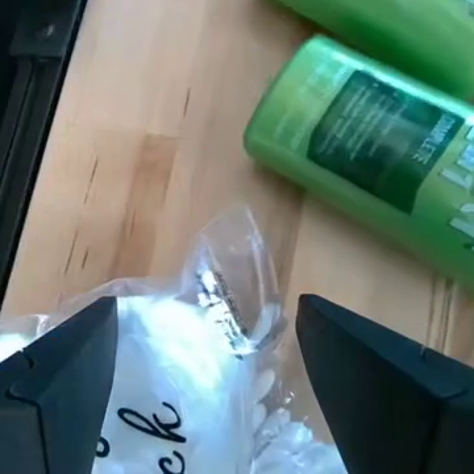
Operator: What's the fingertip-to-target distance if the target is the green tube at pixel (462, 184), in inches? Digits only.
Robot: 2.5
